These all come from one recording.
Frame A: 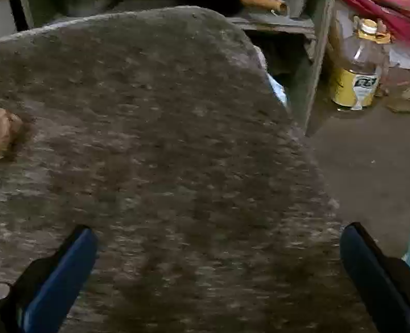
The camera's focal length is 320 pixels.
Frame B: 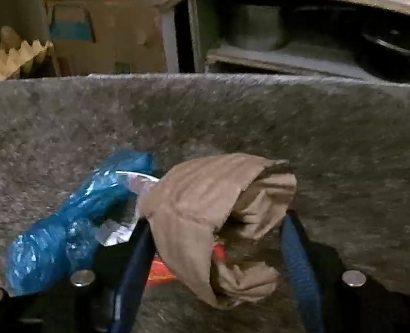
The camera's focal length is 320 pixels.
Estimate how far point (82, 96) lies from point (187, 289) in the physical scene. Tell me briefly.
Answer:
The distance separating point (187, 289) and point (82, 96) is roughly 24.2 centimetres.
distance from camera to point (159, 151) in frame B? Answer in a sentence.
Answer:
Measured from the camera, point (159, 151) in frame B is 26.9 centimetres away.
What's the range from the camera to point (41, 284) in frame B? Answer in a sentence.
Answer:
The distance from the camera to point (41, 284) in frame B is 15.7 centimetres.
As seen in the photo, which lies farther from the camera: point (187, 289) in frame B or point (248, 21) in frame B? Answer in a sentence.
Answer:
Of point (187, 289) in frame B and point (248, 21) in frame B, the one with the larger depth is point (248, 21) in frame B.
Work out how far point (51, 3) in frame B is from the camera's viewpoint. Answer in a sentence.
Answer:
The z-distance from the camera to point (51, 3) in frame B is 64.6 centimetres.
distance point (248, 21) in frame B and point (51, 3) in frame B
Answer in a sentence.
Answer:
The actual distance between point (248, 21) in frame B and point (51, 3) in frame B is close to 49.6 centimetres.
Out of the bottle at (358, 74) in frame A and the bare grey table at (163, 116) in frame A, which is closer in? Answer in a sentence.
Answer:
Between the bottle at (358, 74) in frame A and the bare grey table at (163, 116) in frame A, the lens is nearest to the bare grey table.
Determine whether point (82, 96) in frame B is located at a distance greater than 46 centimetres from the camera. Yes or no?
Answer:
no
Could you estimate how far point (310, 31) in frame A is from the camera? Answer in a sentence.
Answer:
The distance from the camera to point (310, 31) in frame A is 67.3 centimetres.
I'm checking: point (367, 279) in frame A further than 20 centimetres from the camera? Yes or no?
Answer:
no
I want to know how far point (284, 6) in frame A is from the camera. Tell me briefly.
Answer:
Point (284, 6) in frame A sits 53.1 centimetres from the camera.
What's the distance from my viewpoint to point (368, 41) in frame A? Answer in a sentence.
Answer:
The distance from the camera to point (368, 41) in frame A is 81.8 centimetres.
